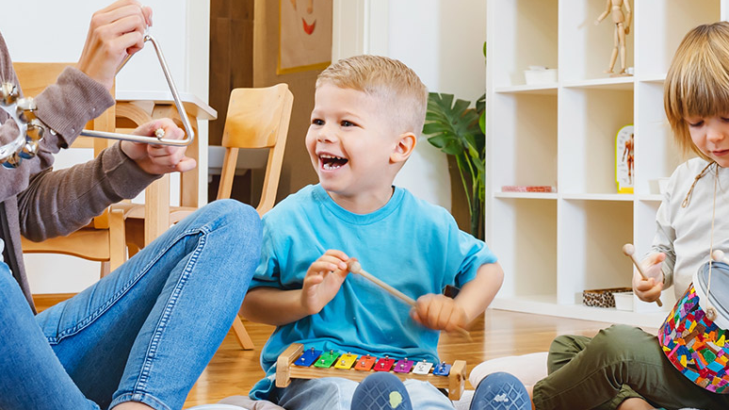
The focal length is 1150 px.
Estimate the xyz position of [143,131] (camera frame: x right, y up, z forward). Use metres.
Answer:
(-0.31, 0.10, 1.65)

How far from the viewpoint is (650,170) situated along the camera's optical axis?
11.9 feet

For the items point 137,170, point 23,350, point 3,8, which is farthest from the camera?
point 3,8

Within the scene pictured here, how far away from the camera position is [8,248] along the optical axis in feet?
5.07

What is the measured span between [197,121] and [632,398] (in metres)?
1.51

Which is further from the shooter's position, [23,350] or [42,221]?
[42,221]

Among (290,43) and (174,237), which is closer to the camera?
(174,237)

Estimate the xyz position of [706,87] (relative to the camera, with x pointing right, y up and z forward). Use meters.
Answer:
(0.54, 0.19, 1.77)

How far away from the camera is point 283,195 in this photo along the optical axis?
237 inches

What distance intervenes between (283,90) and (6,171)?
1.83 metres

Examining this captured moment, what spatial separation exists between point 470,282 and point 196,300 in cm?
45

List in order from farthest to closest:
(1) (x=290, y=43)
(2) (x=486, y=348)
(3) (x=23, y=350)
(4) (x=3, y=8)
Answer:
(1) (x=290, y=43) → (4) (x=3, y=8) → (2) (x=486, y=348) → (3) (x=23, y=350)

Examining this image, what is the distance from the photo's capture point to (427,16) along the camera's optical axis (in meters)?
4.62

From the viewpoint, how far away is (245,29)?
6191 millimetres

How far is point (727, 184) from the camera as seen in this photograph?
6.13 ft

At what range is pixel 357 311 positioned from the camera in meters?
1.69

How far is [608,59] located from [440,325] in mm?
2695

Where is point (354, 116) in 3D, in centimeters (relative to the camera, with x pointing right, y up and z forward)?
(-1, 13, 172)

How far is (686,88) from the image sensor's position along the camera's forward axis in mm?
1803

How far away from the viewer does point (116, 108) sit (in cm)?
274

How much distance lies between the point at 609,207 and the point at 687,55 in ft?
7.58

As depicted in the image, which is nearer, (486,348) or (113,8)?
(113,8)

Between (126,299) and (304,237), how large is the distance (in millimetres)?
318
